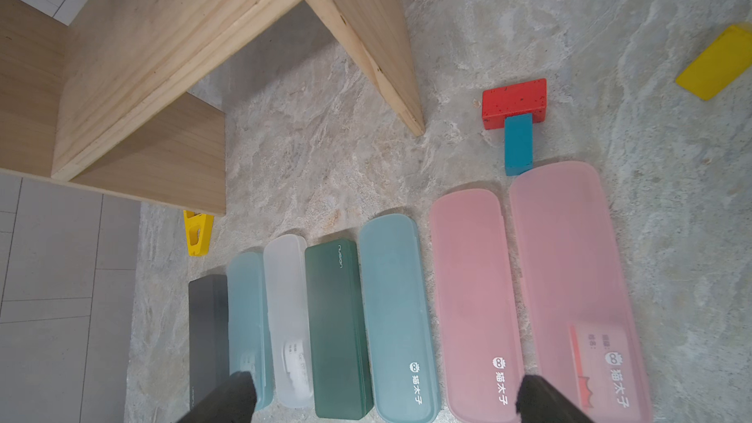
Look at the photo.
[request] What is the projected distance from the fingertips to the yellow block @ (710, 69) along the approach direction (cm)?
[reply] 19.4 cm
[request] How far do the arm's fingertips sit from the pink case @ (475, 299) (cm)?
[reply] 22.4 cm
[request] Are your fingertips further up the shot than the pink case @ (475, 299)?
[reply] no
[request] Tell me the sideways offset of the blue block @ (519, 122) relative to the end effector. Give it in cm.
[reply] right by 13.1 cm
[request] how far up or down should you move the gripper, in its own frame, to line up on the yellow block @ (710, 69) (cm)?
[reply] up by 9.2 cm
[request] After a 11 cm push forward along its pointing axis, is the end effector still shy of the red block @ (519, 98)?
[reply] yes
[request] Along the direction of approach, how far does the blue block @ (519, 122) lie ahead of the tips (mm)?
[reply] 228 mm
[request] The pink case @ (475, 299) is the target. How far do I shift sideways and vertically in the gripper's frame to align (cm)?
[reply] right by 9.3 cm, down by 11.1 cm
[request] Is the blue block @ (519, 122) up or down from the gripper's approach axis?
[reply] up
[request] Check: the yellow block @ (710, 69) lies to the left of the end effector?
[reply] no
